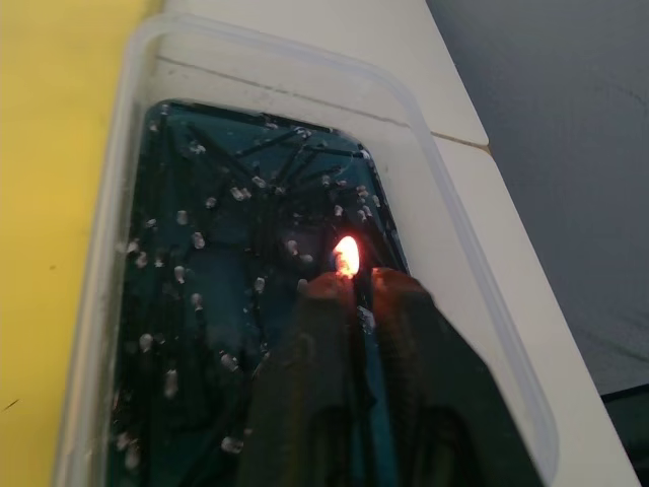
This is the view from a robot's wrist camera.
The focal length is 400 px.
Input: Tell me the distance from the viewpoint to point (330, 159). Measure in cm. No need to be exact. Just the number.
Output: 21
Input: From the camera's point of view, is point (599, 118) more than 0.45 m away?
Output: No
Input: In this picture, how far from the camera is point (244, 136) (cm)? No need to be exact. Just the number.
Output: 19
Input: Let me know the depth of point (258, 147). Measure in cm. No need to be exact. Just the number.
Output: 19
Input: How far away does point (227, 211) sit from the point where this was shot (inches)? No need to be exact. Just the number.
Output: 6
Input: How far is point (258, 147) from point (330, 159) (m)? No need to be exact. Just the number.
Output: 0.04
